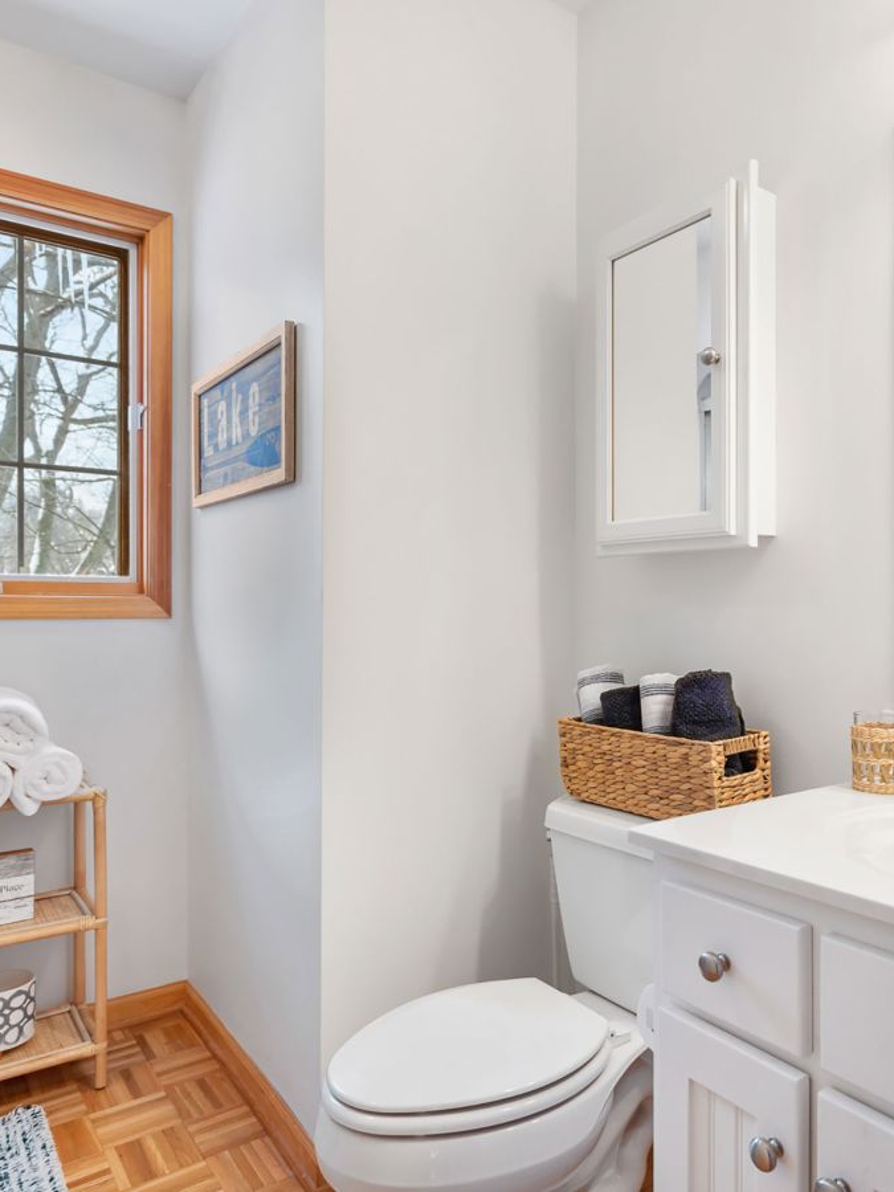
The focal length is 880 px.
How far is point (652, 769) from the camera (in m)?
1.462
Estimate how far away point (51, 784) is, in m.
1.917
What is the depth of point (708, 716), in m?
1.443
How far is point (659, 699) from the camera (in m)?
1.518
